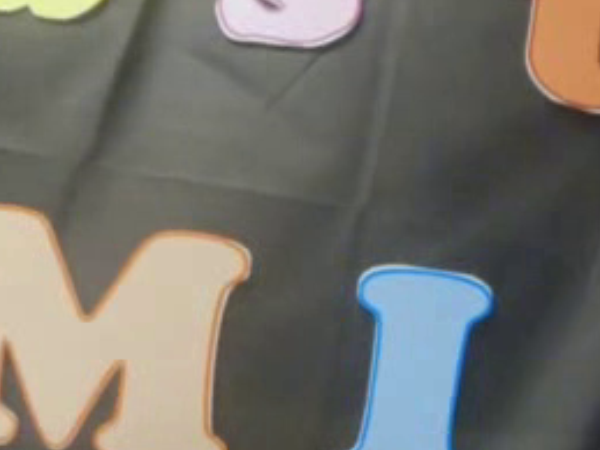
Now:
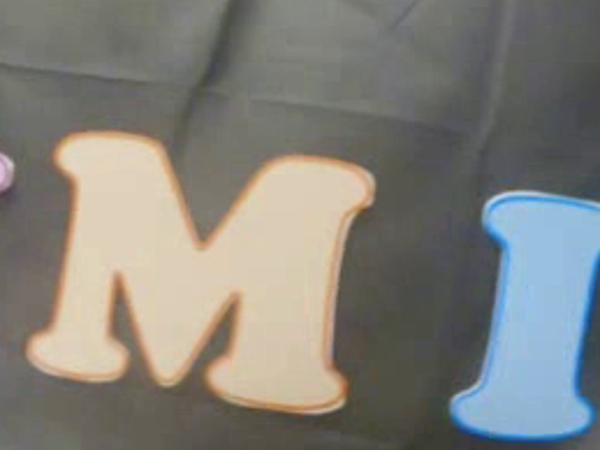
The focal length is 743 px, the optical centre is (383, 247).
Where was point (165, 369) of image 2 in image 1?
[53, 434]
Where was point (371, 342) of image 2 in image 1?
[251, 409]
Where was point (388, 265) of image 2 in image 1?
[266, 336]
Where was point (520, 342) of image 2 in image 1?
[394, 407]
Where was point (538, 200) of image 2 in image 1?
[411, 273]
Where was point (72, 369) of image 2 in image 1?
out of view
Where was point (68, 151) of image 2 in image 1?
out of view
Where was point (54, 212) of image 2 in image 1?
out of view
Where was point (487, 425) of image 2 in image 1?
out of view
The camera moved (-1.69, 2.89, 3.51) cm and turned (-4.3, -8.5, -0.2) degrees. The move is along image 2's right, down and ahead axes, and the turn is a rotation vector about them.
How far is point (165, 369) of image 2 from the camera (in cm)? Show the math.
Same point in image 1: (53, 434)
Lens distortion: too large to triangulate
Depth ≈ 82.1 cm
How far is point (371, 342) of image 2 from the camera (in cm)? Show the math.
Same point in image 1: (251, 409)
Lens distortion: too large to triangulate
Depth ≈ 82.7 cm
